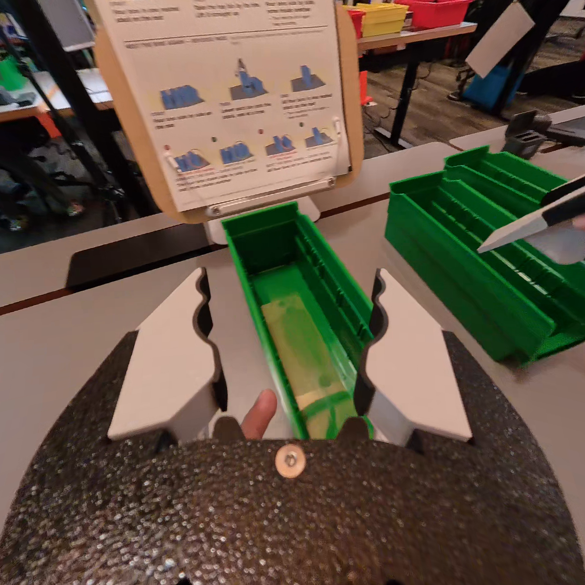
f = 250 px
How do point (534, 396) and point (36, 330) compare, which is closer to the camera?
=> point (534, 396)
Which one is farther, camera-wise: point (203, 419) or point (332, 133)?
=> point (332, 133)
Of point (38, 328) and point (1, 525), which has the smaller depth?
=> point (1, 525)
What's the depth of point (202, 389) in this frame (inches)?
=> 2.7
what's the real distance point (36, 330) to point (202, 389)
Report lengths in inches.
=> 18.9
